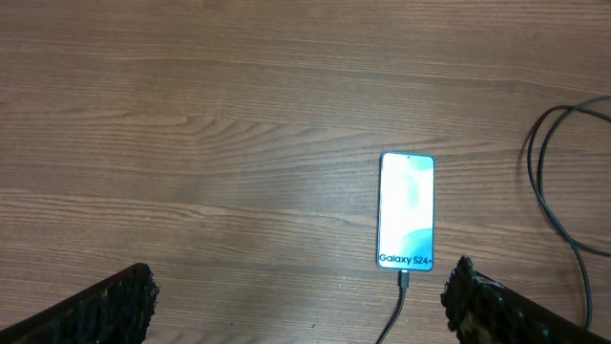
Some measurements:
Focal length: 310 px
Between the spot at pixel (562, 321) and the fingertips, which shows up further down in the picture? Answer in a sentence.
The spot at pixel (562, 321) is further down in the picture.
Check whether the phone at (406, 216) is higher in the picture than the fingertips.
Yes.
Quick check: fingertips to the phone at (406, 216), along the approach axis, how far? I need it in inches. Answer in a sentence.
To be level with the phone at (406, 216), the gripper must still advance 11.1 inches.
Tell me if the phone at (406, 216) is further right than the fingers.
yes
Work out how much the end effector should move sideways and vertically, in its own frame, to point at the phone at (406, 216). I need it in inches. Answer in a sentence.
The in-plane displacement from the gripper axis to the phone at (406, 216) amounts to 5.3 inches right and 6.6 inches down.
